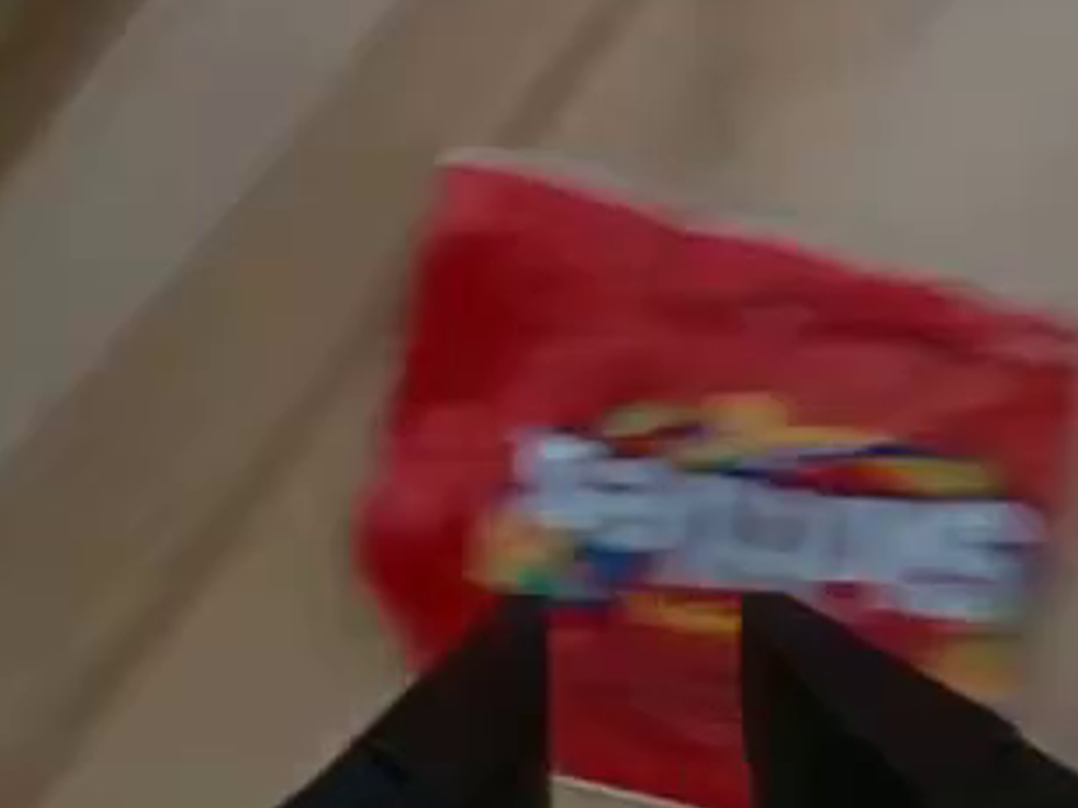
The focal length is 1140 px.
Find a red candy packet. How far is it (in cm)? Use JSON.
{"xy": [708, 417], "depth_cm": 13.0}
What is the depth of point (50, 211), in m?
0.141
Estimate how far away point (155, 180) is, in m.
0.141
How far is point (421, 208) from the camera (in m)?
0.139
